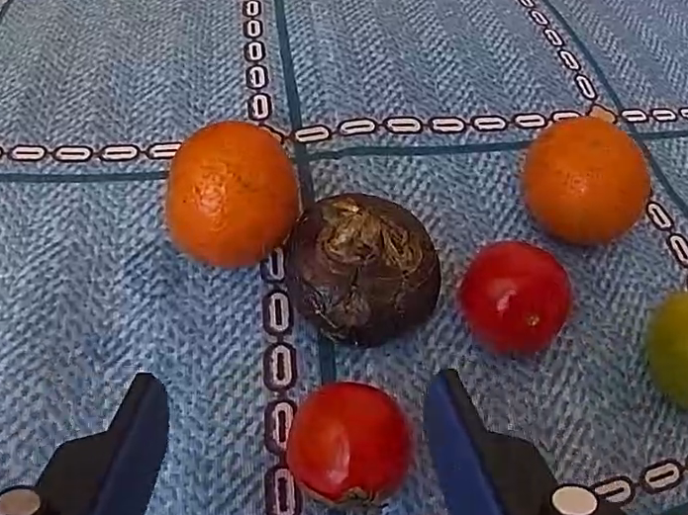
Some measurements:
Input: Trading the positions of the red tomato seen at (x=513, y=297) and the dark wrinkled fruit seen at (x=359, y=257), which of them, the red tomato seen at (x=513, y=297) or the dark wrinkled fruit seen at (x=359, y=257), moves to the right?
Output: the dark wrinkled fruit
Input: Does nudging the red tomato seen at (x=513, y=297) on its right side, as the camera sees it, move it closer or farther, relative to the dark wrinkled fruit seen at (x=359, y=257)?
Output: closer
